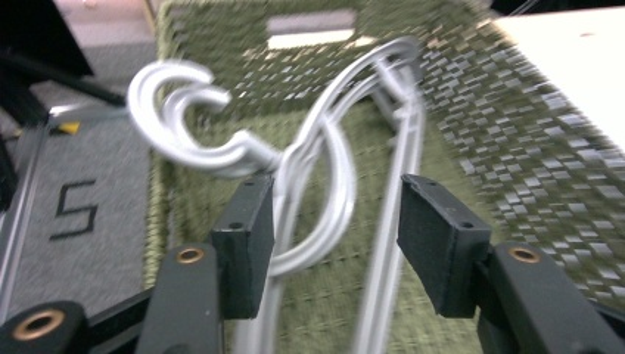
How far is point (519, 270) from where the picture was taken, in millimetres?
Approx. 62mm.

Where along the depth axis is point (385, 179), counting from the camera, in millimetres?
Approx. 300mm.

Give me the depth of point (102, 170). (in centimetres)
Approx. 106.6cm.

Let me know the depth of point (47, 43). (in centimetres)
Approx. 100.3cm.

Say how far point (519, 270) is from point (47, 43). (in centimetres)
Approx. 135.9cm.

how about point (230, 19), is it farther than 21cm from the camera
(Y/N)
Y.

